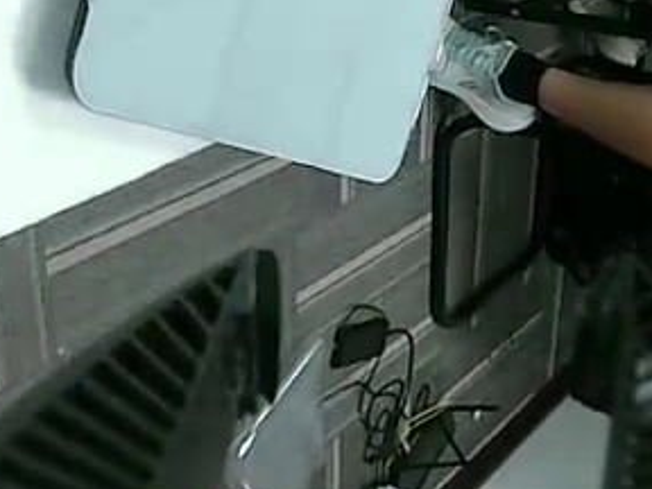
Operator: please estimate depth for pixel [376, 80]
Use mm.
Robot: 408mm
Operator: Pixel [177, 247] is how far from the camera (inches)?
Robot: 51.9in
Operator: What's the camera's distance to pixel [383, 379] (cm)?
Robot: 181.9cm
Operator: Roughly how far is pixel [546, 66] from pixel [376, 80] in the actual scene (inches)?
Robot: 47.6in
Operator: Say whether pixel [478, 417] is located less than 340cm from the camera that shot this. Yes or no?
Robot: yes
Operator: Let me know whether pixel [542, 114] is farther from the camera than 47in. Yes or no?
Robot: yes
